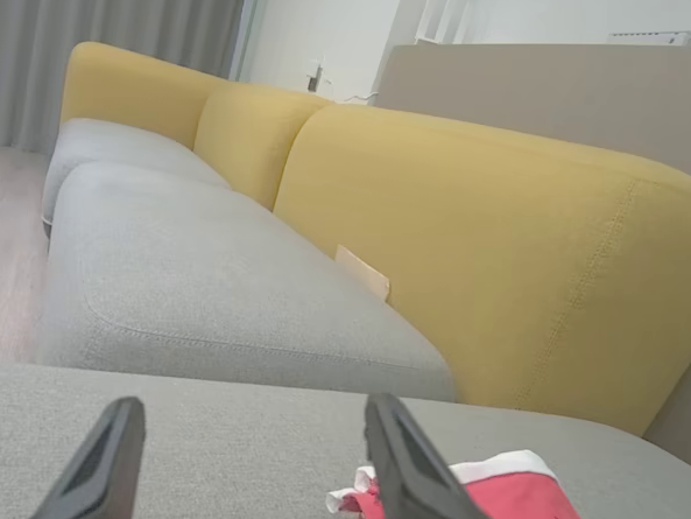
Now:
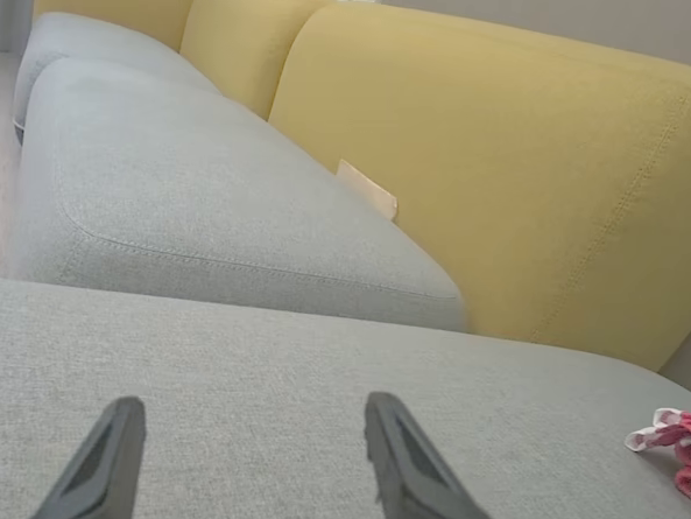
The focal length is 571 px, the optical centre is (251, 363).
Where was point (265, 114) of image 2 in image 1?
[270, 206]
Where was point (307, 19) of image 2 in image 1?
[306, 120]
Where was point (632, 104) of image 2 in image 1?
[586, 194]
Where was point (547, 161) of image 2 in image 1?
[516, 245]
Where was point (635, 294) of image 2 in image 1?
[609, 361]
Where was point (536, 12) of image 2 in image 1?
[511, 108]
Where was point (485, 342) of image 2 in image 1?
[457, 409]
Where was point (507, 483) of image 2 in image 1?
out of view
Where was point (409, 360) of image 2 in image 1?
hidden
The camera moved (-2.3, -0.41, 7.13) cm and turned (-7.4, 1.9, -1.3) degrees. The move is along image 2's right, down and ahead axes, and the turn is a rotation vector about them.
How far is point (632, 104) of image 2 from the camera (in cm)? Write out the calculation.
Same point in image 1: (586, 194)
Lens distortion: too large to triangulate
Depth by eye ~ 65.9 cm
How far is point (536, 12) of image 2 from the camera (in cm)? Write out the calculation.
Same point in image 1: (511, 108)
Lens distortion: too large to triangulate
Depth by eye ~ 116.7 cm
